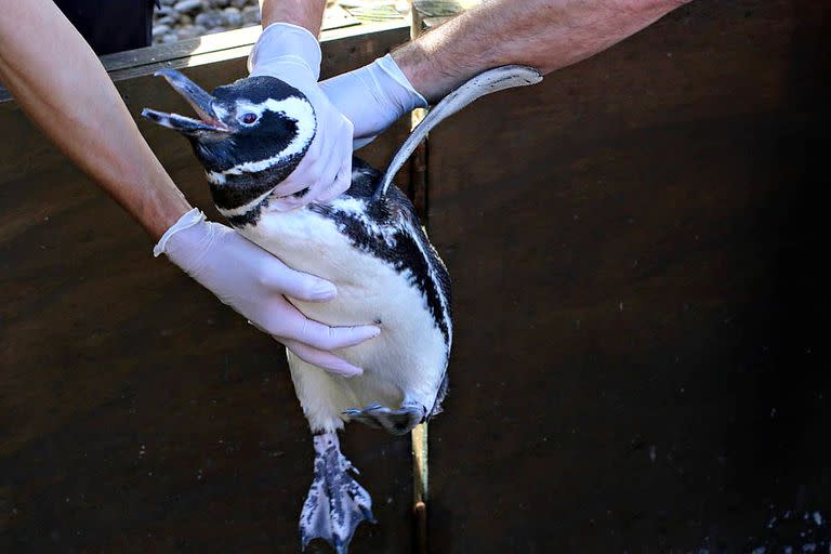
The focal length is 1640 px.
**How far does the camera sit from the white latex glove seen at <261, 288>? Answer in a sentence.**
The camera is separated from the white latex glove seen at <261, 288> by 1.44 m.

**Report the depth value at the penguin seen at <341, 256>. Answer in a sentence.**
The penguin seen at <341, 256> sits 1.40 m from the camera.

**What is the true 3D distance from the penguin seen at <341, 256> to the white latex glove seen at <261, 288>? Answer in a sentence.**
The distance separating the penguin seen at <341, 256> and the white latex glove seen at <261, 288> is roughly 0.09 m.

